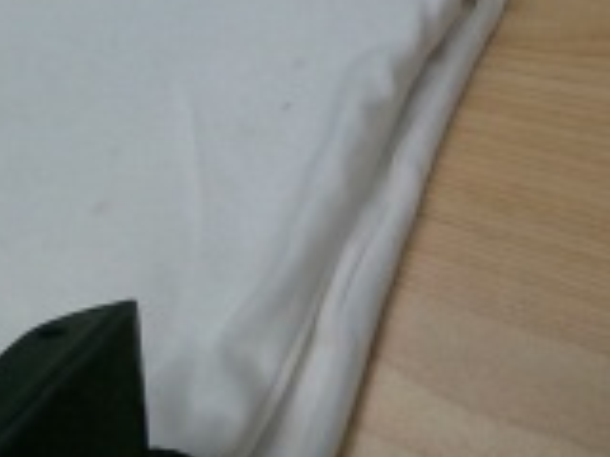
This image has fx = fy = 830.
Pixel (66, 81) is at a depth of 0.228 meters.
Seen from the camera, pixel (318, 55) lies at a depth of 0.196 meters.
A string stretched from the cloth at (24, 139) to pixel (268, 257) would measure 0.086 meters.
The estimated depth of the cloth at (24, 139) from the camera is 0.219 meters.
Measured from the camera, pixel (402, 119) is 0.188 meters away.
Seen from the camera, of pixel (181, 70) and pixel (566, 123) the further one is pixel (181, 70).
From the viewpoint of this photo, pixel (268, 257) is 0.168 meters away.
